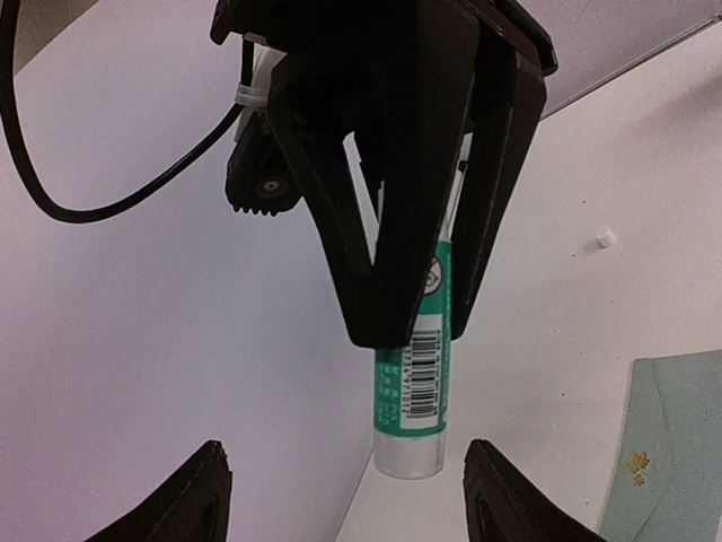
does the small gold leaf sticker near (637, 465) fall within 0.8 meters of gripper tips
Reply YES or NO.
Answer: YES
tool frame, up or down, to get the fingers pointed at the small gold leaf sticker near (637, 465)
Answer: down
